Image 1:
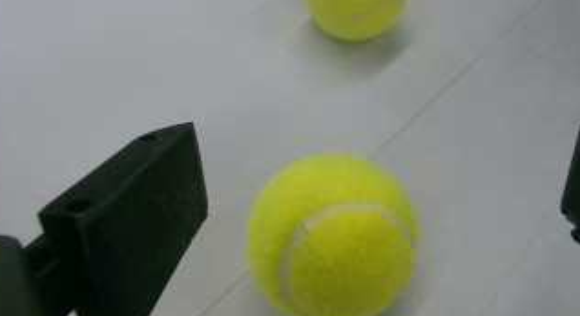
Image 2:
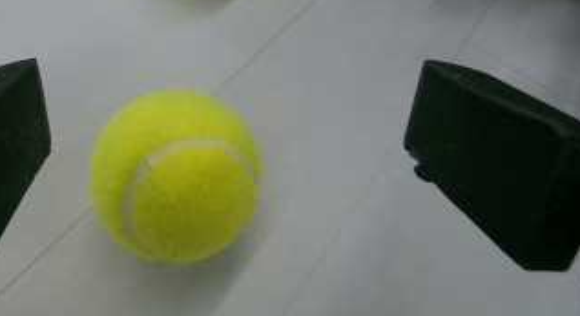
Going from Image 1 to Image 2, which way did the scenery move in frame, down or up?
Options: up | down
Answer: up
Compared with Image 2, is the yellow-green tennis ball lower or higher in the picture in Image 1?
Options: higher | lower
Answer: lower
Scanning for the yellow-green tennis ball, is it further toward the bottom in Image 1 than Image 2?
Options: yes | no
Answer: yes
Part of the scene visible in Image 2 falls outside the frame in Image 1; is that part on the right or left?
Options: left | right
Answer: right
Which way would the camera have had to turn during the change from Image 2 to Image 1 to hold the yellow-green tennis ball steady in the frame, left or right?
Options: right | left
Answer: right
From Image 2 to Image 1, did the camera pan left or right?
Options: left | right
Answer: left
